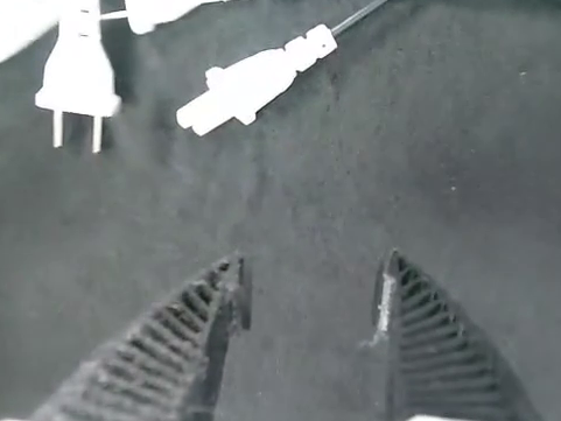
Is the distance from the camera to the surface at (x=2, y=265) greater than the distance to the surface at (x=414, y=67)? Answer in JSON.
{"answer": true}
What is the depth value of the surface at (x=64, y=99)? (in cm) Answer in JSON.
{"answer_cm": 16.9}
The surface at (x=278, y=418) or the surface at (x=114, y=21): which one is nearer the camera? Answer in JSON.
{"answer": "surface at (x=114, y=21)"}
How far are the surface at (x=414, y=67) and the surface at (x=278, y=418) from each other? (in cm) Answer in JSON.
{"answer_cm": 14.0}
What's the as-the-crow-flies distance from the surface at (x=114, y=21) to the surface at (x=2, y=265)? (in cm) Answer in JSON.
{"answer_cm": 9.9}
